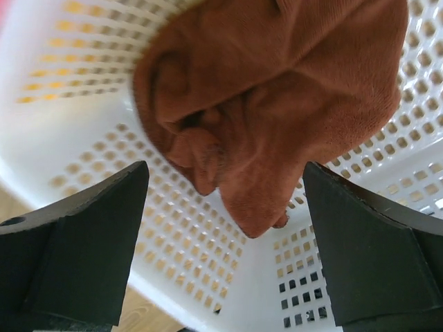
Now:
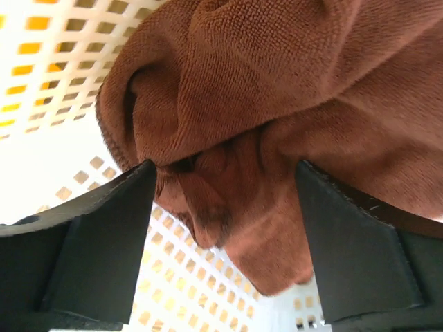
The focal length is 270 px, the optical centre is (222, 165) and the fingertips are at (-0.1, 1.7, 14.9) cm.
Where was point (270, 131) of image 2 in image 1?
[251, 96]
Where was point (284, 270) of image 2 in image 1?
[264, 213]
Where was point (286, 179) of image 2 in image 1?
[263, 133]
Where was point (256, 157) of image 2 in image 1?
[242, 115]
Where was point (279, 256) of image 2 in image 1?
[260, 201]
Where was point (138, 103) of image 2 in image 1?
[160, 77]
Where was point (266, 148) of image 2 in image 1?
[249, 109]
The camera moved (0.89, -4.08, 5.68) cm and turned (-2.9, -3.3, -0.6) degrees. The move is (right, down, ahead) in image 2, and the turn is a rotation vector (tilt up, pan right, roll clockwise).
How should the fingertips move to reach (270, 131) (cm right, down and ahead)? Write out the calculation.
In image 1: (251, 96)
Lens distortion: small
Without the rotation = (251, 96) rotated by (2.9, 3.3, 0.6) degrees = (268, 81)
Disparity in y = 81 - 131 = -50 px
Pixels from centre = 81 - 165 = -84 px
Depth = (focal length · move down - pixels from centre · move ahead) / disparity = (270 · (-4.08) - (-84) · 5.68) / (-50) = (-1101.6 - (-477.12)) / (-50) = -624.48 / (-50) = 12.5 cm
Right of the camera = (x - centre x) · depth / focal length = (270 - 222) · 12.5 / 270 = 2.2 cm
Down from the camera = (y - centre y) · depth / focal length = (131 - 165) · 12.5 / 270 = -1.6 cm
From the fingertips = (right, down, depth) - fingertips = (2.2, -1.6, 12.5) - (-0.1, 1.7, 14.9) = (2.3, -3.3, -2.4) cm
Between the fingers? no
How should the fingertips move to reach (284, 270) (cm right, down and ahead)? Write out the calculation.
In image 1: (264, 213)
Lens distortion: small
Without the rotation = (264, 213) rotated by (2.9, 3.3, 0.6) degrees = (279, 200)
Disparity in y = 200 - 270 = -70 px
Pixels from centre = 200 - 165 = 35 px
Depth = (focal length · move down - pixels from centre · move ahead) / disparity = (270 · (-4.08) - 35 · 5.68) / (-70) = (-1101.6 - 198.8) / (-70) = -1300.4 / (-70) = 18.6 cm
Right of the camera = (x - centre x) · depth / focal length = (284 - 222) · 18.6 / 270 = 4.3 cm
Down from the camera = (y - centre y) · depth / focal length = (270 - 165) · 18.6 / 270 = 7.2 cm
From the fingertips = (right, down, depth) - fingertips = (4.3, 7.2, 18.6) - (-0.1, 1.7, 14.9) = (4.4, 5.5, 3.7) cm
Between the fingers? no
